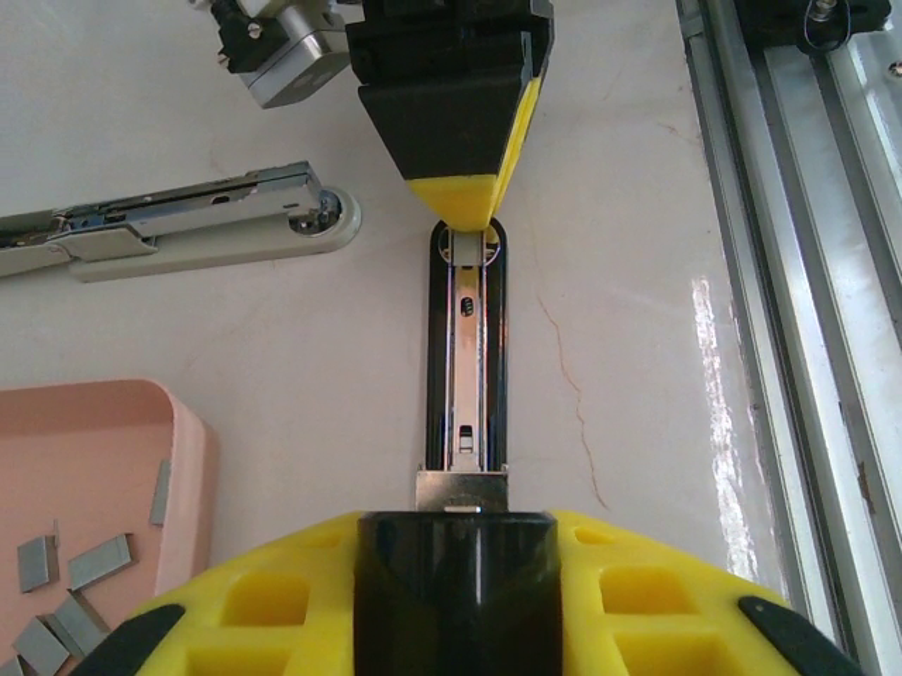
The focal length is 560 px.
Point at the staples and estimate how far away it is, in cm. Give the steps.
Pixel: (99, 562)
Edges: (70, 577), (130, 547)
Size in the image = √((130 - 70)² + (577 - 547)²) = 67 px
True size ≈ 2.7 cm
Distance = focal length × true size / size in the image = 560 × 2.7 / 67 = 22.6 cm
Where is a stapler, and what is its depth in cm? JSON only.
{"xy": [465, 366], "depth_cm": 24.5}
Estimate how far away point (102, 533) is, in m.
0.234
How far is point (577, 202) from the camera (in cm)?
27.3
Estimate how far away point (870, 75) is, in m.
0.282
